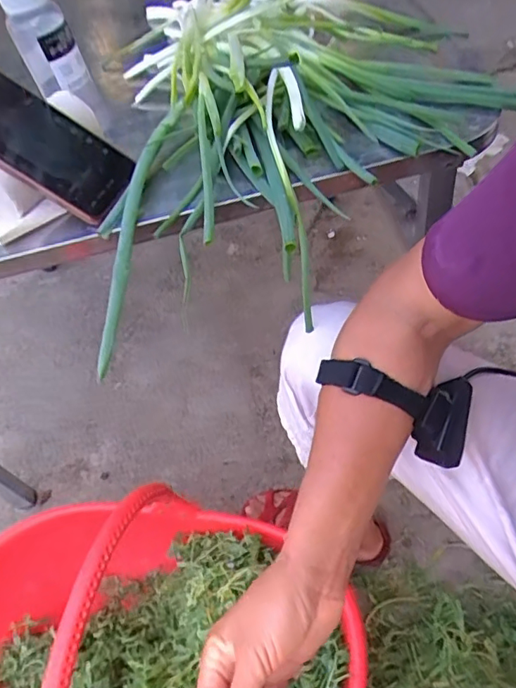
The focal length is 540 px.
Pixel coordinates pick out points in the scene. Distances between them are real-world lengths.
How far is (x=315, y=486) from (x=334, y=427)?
1.85 inches

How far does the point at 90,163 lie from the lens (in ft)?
1.519

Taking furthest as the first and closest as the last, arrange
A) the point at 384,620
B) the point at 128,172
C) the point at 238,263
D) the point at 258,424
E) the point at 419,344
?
the point at 238,263, the point at 258,424, the point at 384,620, the point at 128,172, the point at 419,344

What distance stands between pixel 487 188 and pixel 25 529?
27.87 inches

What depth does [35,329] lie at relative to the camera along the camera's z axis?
122.4cm

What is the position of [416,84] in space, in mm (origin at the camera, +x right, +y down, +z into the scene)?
(145, -236, 487)

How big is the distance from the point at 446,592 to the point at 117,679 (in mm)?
459

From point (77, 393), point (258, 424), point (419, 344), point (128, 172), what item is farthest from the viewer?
point (77, 393)

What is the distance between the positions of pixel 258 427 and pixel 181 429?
0.490 ft

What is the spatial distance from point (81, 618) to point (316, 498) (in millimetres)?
280

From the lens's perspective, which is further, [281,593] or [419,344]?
[419,344]

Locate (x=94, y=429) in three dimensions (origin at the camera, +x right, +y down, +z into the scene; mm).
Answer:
(-317, 166, 1049)

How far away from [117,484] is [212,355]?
0.306 m

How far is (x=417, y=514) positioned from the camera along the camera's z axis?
32.81 inches

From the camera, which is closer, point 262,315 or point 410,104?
point 410,104

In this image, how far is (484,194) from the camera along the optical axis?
0.340 metres

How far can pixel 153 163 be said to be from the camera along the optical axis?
484 mm

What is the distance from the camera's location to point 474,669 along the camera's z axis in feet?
2.173

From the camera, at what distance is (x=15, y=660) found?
0.697m

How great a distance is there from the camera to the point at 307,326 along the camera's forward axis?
49.6 cm

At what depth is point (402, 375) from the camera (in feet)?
1.351

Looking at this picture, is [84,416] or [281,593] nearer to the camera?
[281,593]

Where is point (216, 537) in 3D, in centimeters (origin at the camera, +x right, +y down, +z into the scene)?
(-5.7, 26.8, 73.9)
